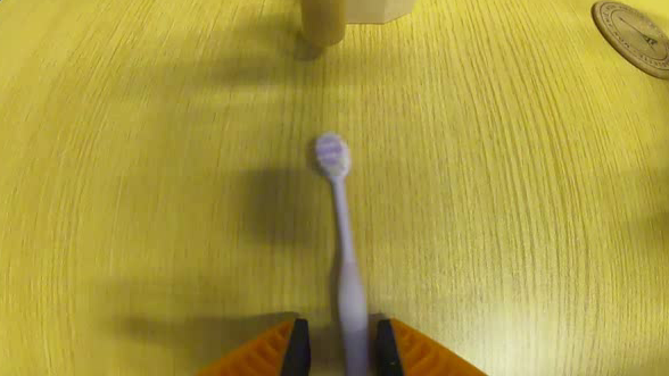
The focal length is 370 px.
In this photo, does pixel [454, 141] lie less than 0.09 m from the point the shot was taken from? Reply YES or NO.
Answer:
NO
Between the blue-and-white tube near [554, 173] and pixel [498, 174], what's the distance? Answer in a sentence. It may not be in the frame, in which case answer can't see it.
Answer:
can't see it
What distance separates the pale toothbrush near [348, 292] from pixel [290, 0]? Answer in a sentence. It may not be in the frame, in which case answer can't see it.
Answer:
The distance of the pale toothbrush near [348, 292] from pixel [290, 0] is about 0.204 m.
I'd like to know the distance between pixel [349, 102] and pixel [345, 94]. Answer in a sentence.
Answer:
The estimated distance from pixel [345, 94] to pixel [349, 102] is 0.006 m.
